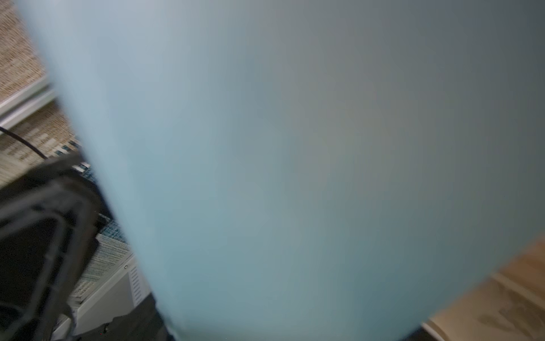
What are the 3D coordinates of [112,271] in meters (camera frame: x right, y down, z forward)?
(-0.465, 0.283, 0.567)

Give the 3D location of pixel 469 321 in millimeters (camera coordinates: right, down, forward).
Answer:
(285, 202, 271)

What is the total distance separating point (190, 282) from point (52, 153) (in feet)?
1.78

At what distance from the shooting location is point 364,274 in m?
0.06

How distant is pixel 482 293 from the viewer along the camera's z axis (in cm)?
28.1

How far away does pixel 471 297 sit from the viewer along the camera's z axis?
0.929 feet

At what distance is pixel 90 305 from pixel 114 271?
87mm

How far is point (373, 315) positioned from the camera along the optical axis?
0.07 metres

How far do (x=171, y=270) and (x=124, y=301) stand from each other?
62.7cm

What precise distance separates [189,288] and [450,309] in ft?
1.32

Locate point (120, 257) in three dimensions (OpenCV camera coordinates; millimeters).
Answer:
(-450, 248, 577)

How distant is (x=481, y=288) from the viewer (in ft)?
0.93

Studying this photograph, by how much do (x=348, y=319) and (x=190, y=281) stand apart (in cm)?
5.0

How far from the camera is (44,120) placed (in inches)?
14.41

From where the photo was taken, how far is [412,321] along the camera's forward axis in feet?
0.20

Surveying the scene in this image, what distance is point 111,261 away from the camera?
1.864 ft

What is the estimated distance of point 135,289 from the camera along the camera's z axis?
50.3 cm
